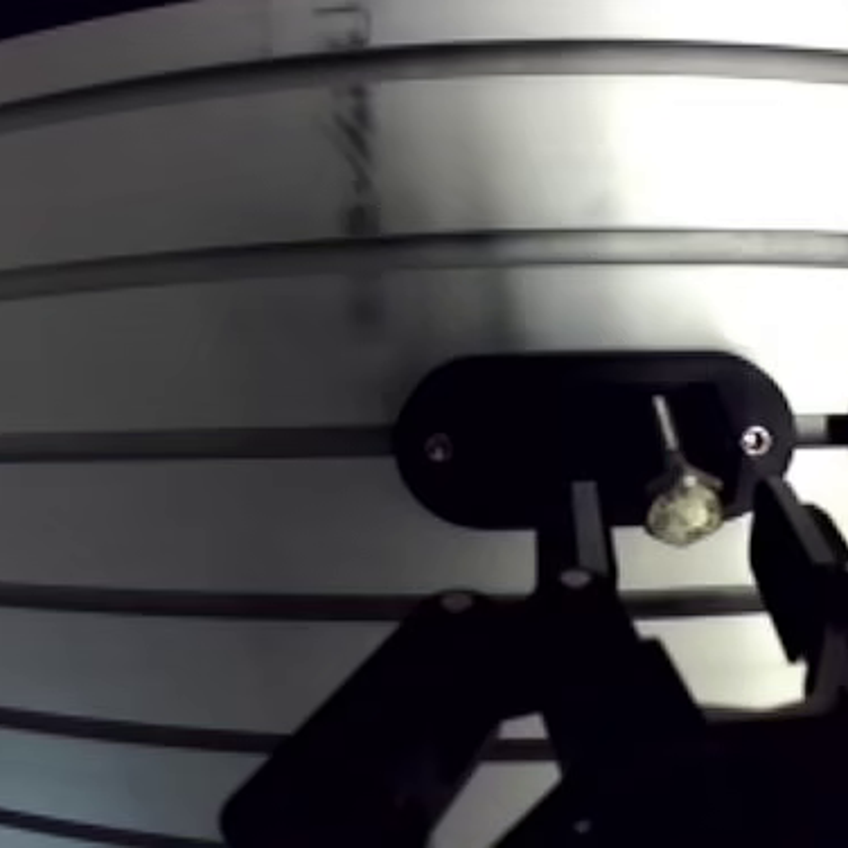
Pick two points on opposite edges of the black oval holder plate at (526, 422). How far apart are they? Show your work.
Actual size ≈ 10.5 cm
Edge pixels: (393, 444), (794, 437)
Size in pixels = √((794 − 393)² + (444 − 437)²) = 401 px
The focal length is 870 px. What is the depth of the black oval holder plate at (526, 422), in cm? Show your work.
Distance = focal length × actual size / size in pixels = 870 × 10.5 / 401 = 22.8 cm
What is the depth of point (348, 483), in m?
0.234
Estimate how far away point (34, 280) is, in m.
0.225
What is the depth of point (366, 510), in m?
0.236
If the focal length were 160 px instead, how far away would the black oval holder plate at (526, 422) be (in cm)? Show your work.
Distance = focal length × actual size / size in pixels = 160 × 10.5 / 401 = 4.2 cm
